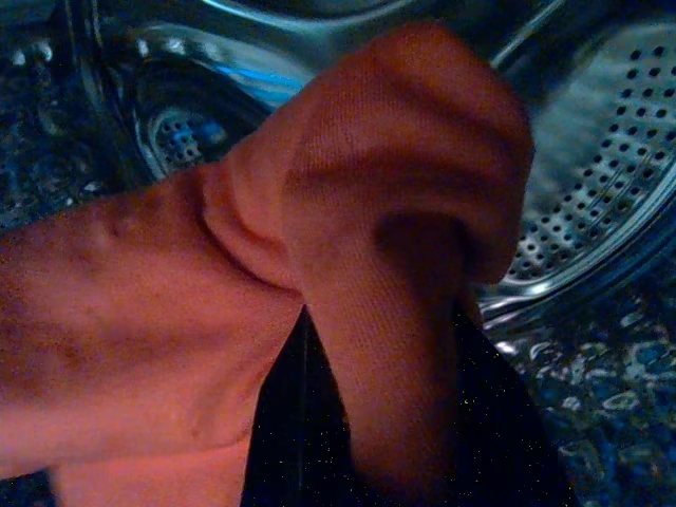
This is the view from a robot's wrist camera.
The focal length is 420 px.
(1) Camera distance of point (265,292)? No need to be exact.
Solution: About 123 mm
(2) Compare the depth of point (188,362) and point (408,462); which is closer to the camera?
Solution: Point (408,462)
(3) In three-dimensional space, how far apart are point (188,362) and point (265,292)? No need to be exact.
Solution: About 36 mm
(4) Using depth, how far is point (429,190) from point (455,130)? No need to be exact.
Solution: About 14 mm
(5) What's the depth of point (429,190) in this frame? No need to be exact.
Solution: About 86 mm
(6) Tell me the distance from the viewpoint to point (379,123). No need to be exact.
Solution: About 86 mm
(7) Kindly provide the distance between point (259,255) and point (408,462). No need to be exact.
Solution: About 70 mm
